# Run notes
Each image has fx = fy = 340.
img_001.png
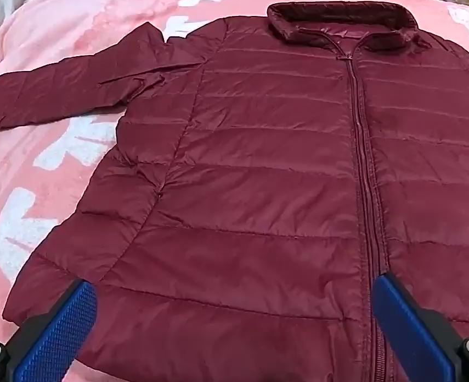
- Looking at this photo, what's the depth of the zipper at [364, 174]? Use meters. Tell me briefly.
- Looks like 0.268 m.
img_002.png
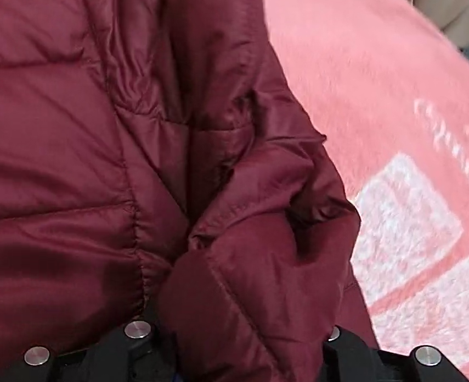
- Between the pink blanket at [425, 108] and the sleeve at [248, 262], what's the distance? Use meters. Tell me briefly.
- roughly 0.328 m
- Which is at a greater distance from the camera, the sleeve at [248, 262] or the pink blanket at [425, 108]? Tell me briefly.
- The pink blanket is deeper.
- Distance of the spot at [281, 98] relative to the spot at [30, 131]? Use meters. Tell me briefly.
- 0.122 m or so.
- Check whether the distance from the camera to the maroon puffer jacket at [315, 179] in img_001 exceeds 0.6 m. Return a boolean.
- False
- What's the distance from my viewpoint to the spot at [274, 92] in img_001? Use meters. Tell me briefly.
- Its depth is about 0.358 m.
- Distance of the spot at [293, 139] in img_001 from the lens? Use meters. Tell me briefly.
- I'd estimate 0.302 m.
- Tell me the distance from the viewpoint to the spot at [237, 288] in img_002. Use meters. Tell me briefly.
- I'd estimate 0.085 m.
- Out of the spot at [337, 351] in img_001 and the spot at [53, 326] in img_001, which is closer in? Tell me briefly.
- The nearer one is the spot at [53, 326] in img_001.
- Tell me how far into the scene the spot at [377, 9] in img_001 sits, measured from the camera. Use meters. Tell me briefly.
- I'd estimate 0.437 m.
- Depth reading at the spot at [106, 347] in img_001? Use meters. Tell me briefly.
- Depth: 0.176 m.
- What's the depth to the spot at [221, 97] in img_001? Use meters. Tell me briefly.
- Close to 0.358 m.
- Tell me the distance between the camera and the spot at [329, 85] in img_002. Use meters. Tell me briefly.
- It's about 0.295 m away.
